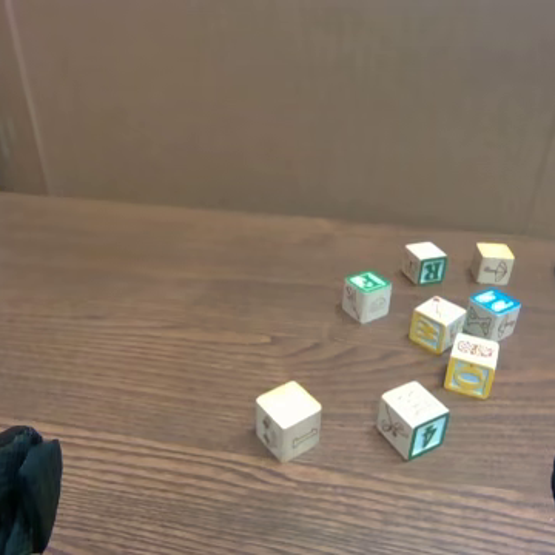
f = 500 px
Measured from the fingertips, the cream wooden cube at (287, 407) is 0.21 meters away.
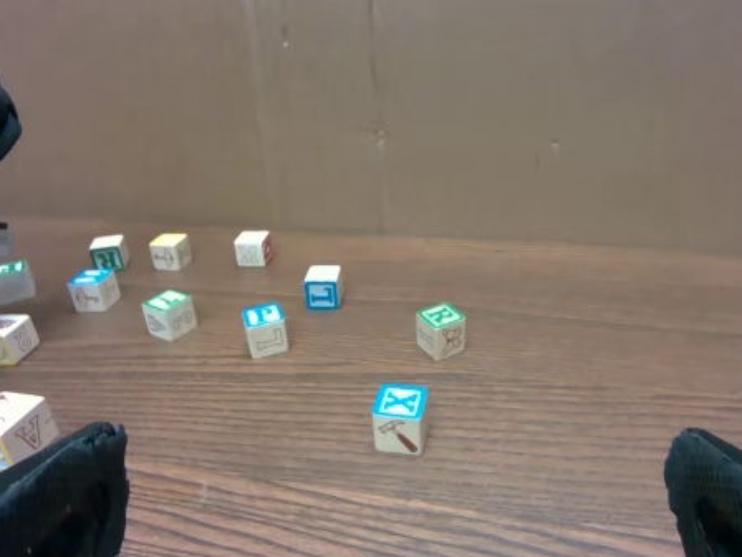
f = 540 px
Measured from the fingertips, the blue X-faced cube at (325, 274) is 0.41 meters away.
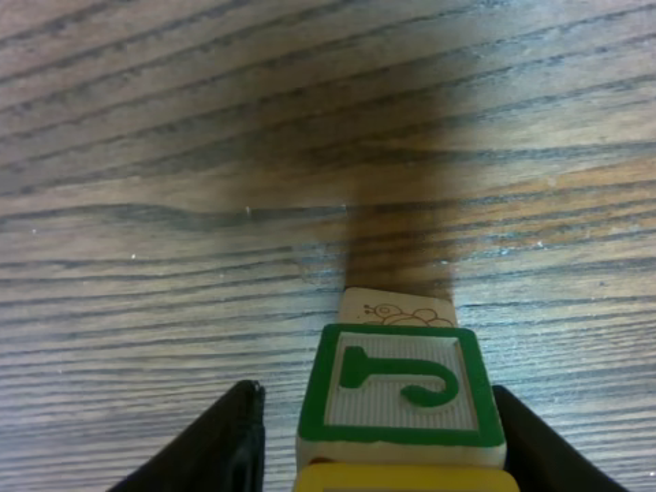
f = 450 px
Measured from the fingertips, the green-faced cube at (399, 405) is 0.02 meters away.
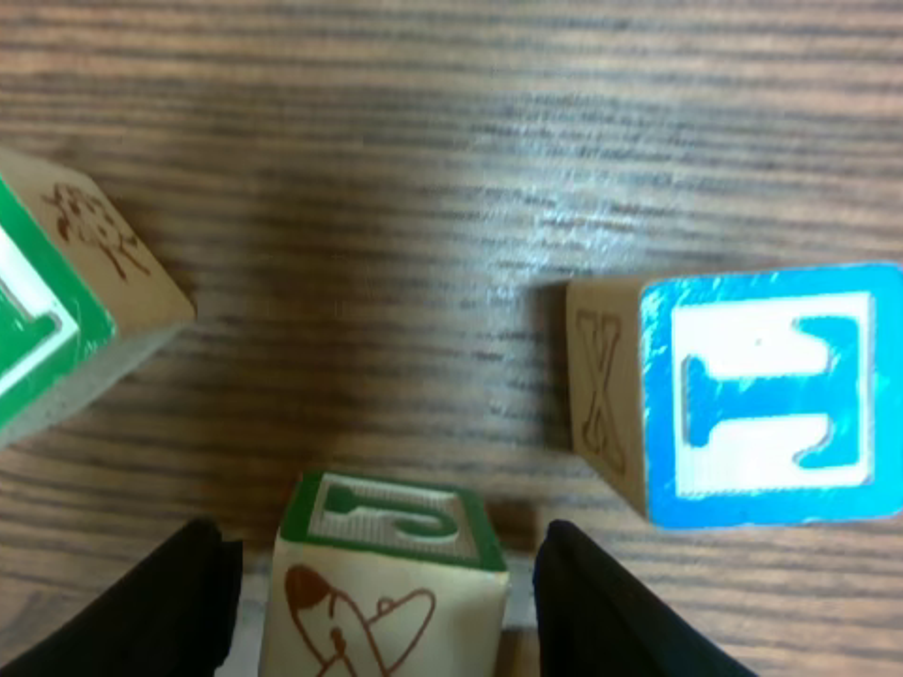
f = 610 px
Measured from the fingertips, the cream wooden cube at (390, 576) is 0.02 meters away.
